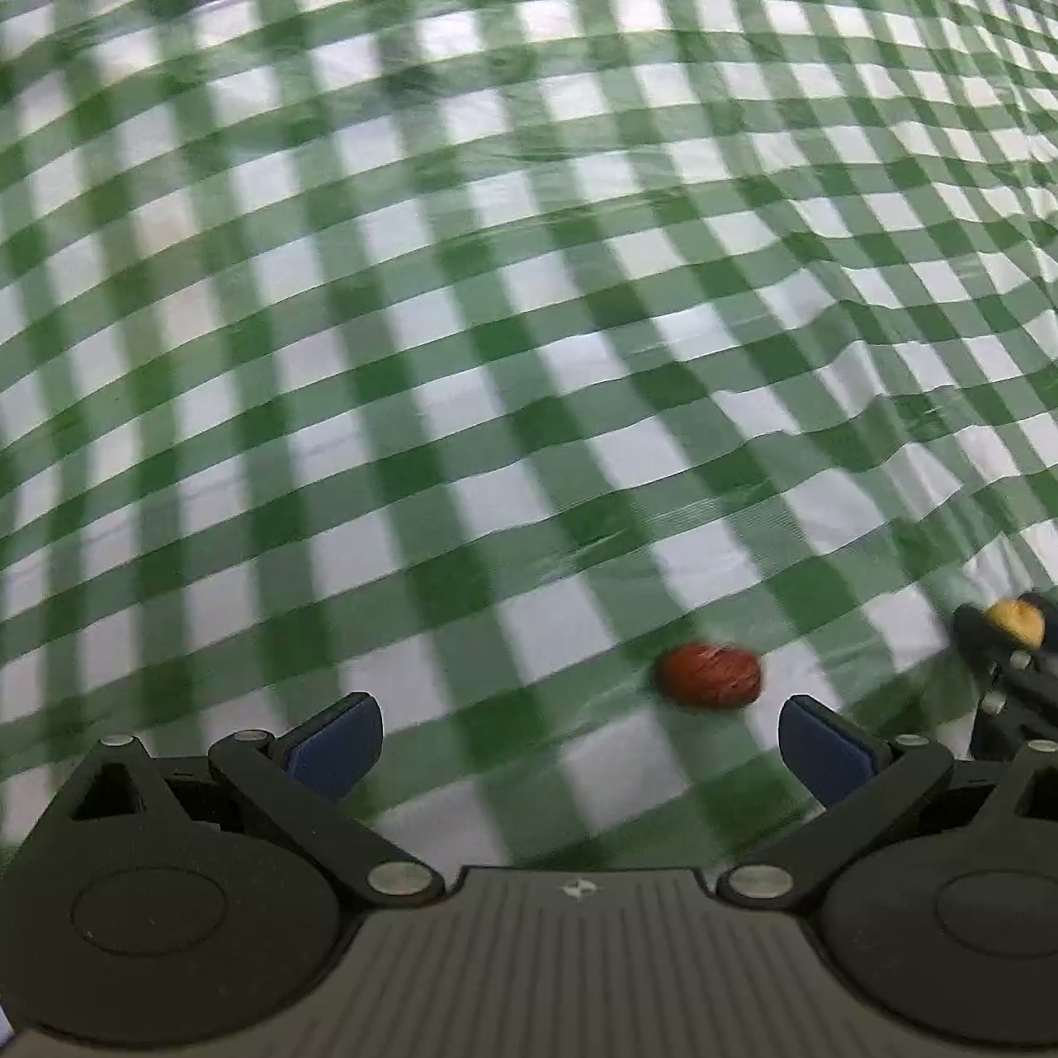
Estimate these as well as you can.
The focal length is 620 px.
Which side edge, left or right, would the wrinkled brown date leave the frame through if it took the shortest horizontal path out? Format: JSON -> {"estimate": "right"}
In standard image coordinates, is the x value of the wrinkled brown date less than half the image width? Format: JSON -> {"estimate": "no"}
